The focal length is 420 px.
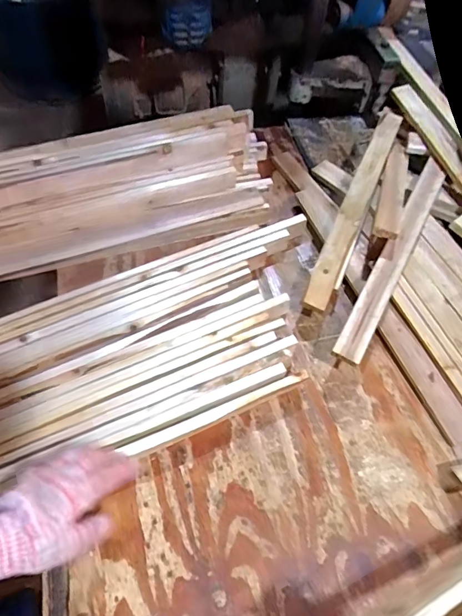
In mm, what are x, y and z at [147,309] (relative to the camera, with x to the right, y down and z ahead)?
(-124, 3, 629)

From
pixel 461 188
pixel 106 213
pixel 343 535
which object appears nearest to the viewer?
pixel 343 535

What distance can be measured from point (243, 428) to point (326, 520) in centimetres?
15.1

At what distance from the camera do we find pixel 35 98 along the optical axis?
6.633ft

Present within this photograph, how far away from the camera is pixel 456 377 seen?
23.78 inches

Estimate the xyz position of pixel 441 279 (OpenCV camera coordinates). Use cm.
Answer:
(34.0, -4.5, 68.6)

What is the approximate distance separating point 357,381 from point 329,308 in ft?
0.414

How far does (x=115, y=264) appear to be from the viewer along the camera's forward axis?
72.8cm

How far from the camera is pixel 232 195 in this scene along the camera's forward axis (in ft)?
2.447

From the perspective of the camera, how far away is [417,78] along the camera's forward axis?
85.1cm

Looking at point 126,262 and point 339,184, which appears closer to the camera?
point 126,262

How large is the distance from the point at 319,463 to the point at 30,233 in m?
0.553

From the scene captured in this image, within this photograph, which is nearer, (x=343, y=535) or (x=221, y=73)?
(x=343, y=535)

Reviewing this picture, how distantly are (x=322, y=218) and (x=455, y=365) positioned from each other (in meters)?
0.331

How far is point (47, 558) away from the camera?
1.227 feet

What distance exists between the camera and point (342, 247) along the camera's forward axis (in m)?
0.695

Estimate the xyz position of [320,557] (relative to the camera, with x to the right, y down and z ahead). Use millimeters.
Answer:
(105, 294, 500)

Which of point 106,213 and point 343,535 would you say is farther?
point 106,213

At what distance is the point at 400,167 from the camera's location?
31.61 inches

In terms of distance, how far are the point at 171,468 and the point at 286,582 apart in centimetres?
18.7

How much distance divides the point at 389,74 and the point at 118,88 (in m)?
0.709

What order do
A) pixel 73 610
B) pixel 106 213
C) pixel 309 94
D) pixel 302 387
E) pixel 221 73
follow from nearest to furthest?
pixel 73 610 < pixel 302 387 < pixel 106 213 < pixel 309 94 < pixel 221 73

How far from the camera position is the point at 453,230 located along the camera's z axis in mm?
723
